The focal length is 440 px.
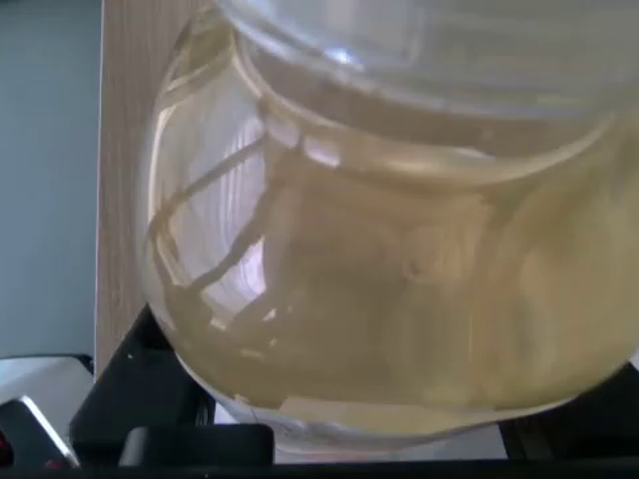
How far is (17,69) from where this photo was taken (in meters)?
1.121

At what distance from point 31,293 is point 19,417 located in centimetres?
30.6

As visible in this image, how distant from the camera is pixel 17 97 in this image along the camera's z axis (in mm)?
1074

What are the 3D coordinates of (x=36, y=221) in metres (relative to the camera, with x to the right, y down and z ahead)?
(-0.622, -0.040, 0.918)

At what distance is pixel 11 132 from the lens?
102.1 cm

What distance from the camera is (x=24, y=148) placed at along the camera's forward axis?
1.004m

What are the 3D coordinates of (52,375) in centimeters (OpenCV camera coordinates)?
(-40.9, 20.9, 64.1)

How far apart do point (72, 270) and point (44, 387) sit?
30.6 cm

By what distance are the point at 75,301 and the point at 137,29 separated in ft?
2.349

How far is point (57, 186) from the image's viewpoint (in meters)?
0.961

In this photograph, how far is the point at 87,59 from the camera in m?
1.157

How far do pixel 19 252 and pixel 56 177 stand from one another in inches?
7.64

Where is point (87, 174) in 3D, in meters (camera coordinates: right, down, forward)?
(-0.545, -0.152, 0.986)

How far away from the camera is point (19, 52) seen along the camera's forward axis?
115.0cm

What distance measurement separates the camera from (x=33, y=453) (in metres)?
0.609

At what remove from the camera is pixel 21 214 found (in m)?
0.923
